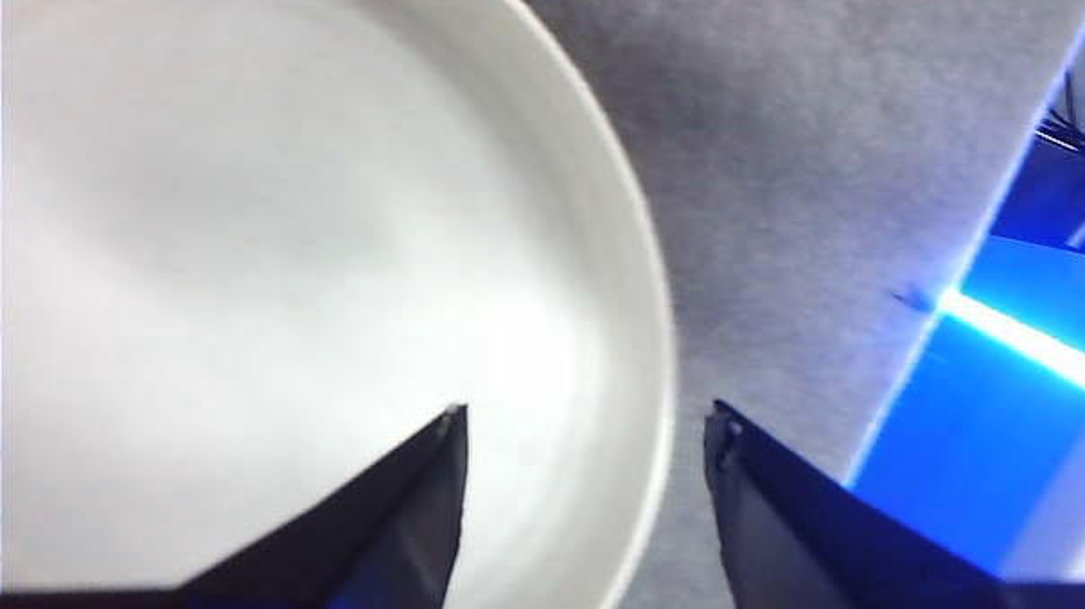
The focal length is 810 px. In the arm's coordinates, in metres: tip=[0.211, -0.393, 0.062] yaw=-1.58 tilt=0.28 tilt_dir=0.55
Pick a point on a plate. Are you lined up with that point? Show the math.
Plate: pixel (326, 202)
Where the gripper would land: (619, 362)
Gap right in the picture: about -0.067 m
Gap up in the picture: about 0.034 m
Picture right, in the arm's axes = (cos(yaw), sin(yaw)) = (cos(-1.58), sin(-1.58)) = (-0.009, -1.000)
Picture up, in the arm's axes = (-sin(yaw), cos(yaw)) = (1.000, -0.009)
Move = gap right * picture right + gap up * picture up = -0.067 * (-0.009, -1.000) + 0.034 * (1.000, -0.009) = (0.035, 0.067) m
New position = tip + move = (0.211, -0.393) + (0.035, 0.067) = (0.246, -0.326) m
Length of the move = sqrt(0.035^2 + 0.067^2) = 0.076 m
Lined up (within 0.02 m)? 0.076 >= 0.02, so no
